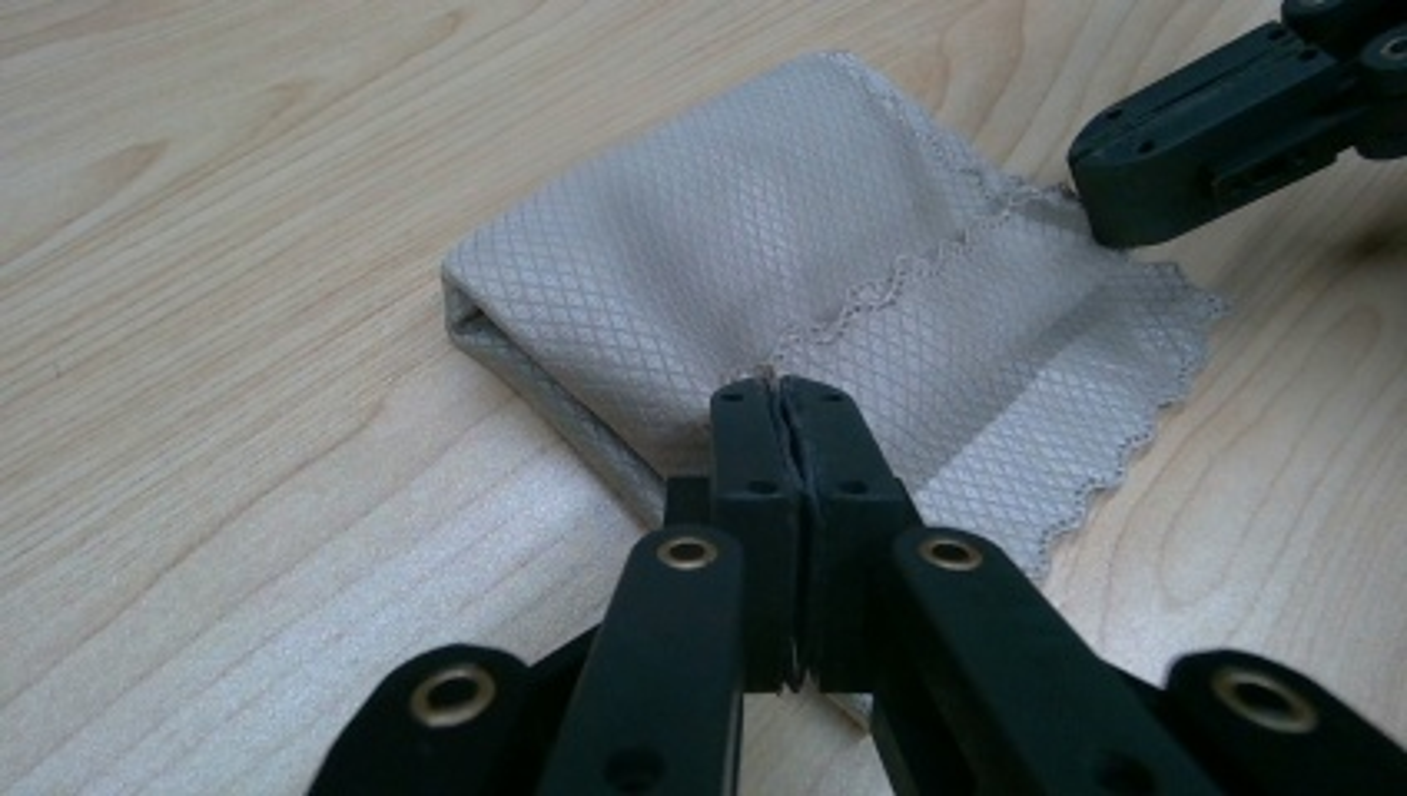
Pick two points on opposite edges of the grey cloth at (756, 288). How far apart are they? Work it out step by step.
True size ≈ 11.0 cm
Edge pixels: (579, 169), (1082, 509)
Size in pixels = √((1082 − 579)² + (509 − 169)²) = 607 px
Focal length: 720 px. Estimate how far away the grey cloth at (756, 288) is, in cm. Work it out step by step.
Depth = focal length × true size ÷ size in pixels = 720 × 11.0 ÷ 607 = 13.0 cm
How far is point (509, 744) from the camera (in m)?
0.054
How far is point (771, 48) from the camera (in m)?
0.205
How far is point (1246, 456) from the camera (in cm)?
14.8
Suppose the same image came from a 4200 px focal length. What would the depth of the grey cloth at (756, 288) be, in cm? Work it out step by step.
Depth = focal length × true size ÷ size in pixels = 4200 × 11.0 ÷ 607 = 76.1 cm
